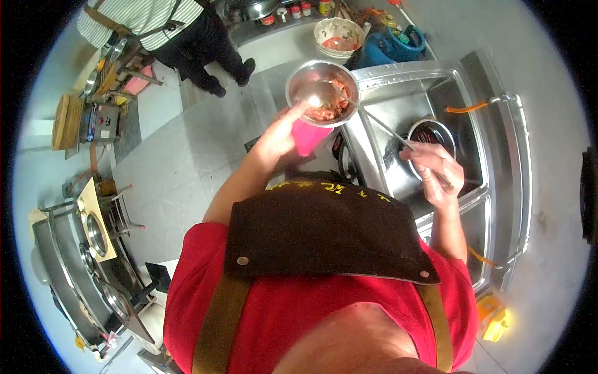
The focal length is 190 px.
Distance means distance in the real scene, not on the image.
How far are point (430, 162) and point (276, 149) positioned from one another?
27.9 cm

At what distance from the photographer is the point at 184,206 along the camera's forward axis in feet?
4.542

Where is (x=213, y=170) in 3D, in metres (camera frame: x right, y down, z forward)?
(-0.680, -0.189, 1.320)

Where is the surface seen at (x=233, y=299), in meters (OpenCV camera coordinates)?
(-0.062, 0.092, 0.144)

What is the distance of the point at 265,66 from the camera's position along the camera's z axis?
45.10 inches

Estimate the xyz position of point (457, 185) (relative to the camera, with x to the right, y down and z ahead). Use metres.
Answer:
(0.213, -0.014, 0.201)

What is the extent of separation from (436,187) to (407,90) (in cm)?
69.3

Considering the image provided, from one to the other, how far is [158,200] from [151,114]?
797 mm

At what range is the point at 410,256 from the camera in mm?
191

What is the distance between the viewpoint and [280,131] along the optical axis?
0.356 metres

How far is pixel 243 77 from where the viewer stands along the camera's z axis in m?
1.156

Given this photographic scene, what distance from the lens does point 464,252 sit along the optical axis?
10.80 inches

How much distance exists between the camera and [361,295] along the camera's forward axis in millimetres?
154

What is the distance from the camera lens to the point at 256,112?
3.990 feet

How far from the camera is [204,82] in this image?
114.4 centimetres
